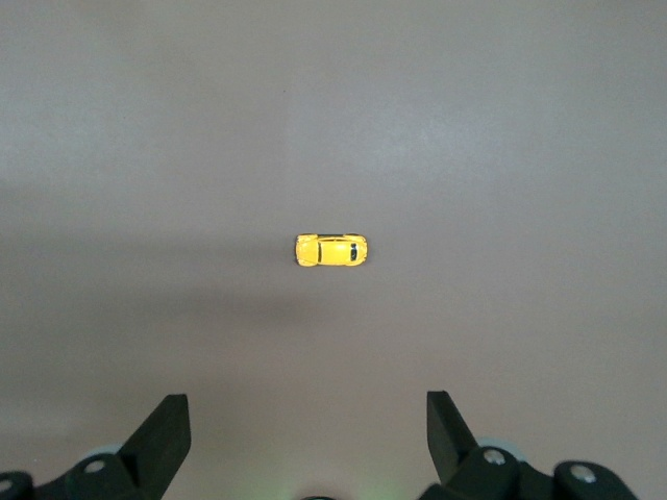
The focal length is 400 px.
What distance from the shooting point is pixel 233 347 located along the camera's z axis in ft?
2.132

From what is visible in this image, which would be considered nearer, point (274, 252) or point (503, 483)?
point (503, 483)

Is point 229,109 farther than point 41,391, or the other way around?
point 41,391

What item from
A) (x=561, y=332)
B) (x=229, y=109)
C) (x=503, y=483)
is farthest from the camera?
(x=561, y=332)

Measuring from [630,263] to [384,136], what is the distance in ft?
1.387

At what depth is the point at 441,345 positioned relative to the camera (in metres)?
0.643

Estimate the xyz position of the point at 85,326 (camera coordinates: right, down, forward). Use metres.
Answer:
(-0.401, 0.120, 0.641)

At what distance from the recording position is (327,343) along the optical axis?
25.49 inches

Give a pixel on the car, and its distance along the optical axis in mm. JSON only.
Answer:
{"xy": [330, 250], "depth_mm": 579}

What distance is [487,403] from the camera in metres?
0.656

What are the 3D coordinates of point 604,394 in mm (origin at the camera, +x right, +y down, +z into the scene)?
(436, 231, 647)

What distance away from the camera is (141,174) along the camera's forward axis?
1.987 ft

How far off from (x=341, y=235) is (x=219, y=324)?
0.243 meters

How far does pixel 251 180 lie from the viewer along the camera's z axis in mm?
609

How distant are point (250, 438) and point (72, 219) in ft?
1.480

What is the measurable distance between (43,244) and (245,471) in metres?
0.494

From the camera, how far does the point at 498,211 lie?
60.6cm

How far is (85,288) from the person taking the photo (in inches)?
24.86
